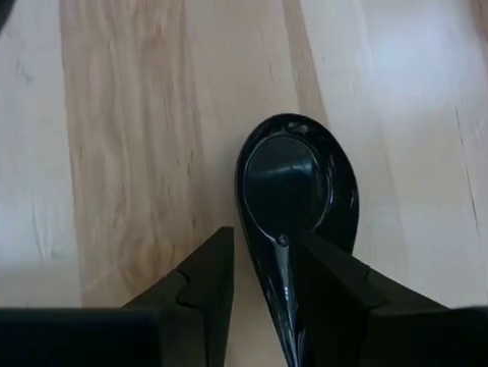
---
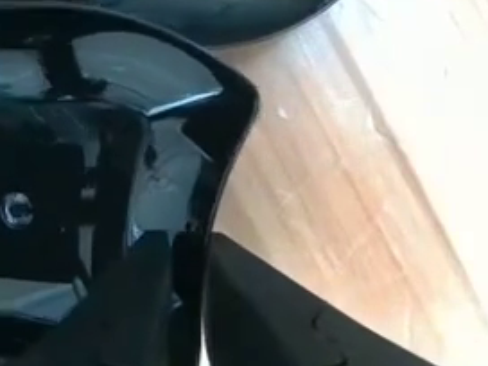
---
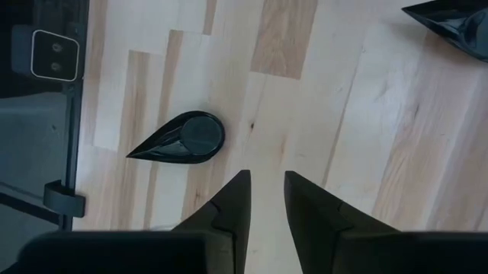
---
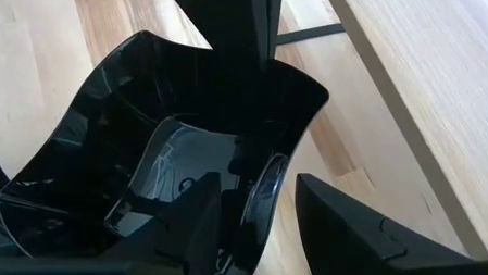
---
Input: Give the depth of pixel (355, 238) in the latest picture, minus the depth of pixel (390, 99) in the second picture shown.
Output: -6.2 centimeters
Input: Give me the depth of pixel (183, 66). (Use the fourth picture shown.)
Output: approximately 11.6 centimeters
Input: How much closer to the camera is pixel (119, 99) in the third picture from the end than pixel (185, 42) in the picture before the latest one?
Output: 12.5 centimeters
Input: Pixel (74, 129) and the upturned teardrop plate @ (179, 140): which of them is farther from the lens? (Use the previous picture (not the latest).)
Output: pixel (74, 129)
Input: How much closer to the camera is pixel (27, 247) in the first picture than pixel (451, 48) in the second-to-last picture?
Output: 8.7 centimeters
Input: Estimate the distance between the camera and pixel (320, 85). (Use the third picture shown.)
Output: approximately 21.5 centimeters
